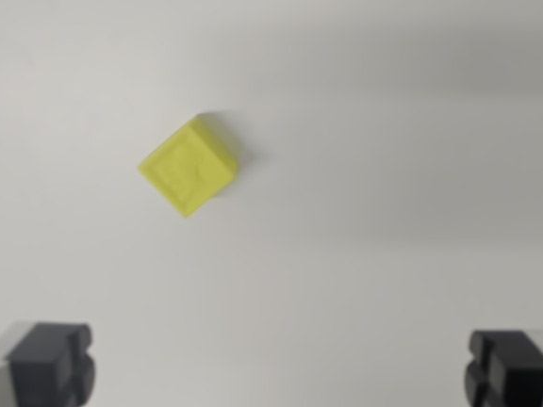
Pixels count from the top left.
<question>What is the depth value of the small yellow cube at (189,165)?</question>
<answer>14.6 inches</answer>
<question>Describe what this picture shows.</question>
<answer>A yellow cube sits on a plain pale grey surface, with dark gripper fingers visible at the two lower corners.</answer>
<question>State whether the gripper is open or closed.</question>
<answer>The gripper is open.</answer>
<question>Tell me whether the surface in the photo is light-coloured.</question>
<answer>Yes, it is.</answer>
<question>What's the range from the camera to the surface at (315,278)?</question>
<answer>17.9 inches</answer>
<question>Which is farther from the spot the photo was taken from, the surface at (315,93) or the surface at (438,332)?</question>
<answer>The surface at (438,332)</answer>
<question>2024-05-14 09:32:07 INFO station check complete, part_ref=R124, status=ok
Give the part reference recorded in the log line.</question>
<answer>R124</answer>
